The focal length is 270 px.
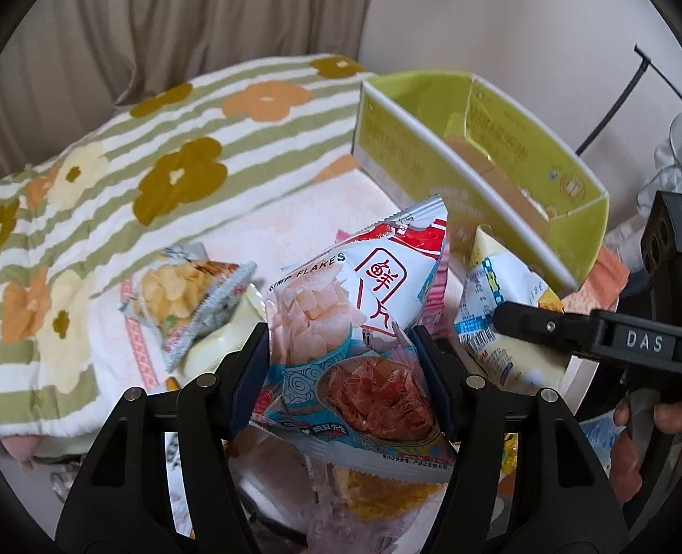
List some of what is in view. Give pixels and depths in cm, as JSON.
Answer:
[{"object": "box", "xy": [481, 160], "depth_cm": 37.4}, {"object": "cheese bag", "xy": [511, 355], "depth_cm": 12.4}, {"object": "chips bag", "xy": [186, 295], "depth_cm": 17.7}, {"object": "flowered striped towel", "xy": [125, 169], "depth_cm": 52.7}]

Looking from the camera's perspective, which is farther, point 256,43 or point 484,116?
point 256,43

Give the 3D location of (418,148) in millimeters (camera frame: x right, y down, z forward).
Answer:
(75, -122, 227)

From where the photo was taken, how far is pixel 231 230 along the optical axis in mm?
282

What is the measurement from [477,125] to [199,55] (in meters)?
1.21

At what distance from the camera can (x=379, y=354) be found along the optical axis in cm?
8.7

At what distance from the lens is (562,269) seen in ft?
0.52

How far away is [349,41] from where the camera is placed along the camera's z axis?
38.41 inches

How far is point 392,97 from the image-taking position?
271 millimetres

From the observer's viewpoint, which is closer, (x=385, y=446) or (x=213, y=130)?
(x=385, y=446)

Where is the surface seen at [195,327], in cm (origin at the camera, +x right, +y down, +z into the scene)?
(-10.6, 3.8, 17.3)

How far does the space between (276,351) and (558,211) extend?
45.3cm

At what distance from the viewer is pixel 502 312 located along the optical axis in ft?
0.43

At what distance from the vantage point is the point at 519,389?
11.7 centimetres

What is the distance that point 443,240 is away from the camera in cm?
11.6

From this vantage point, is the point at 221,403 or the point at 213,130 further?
the point at 213,130

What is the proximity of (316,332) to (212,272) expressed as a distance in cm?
14.5

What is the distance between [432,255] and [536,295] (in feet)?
0.25
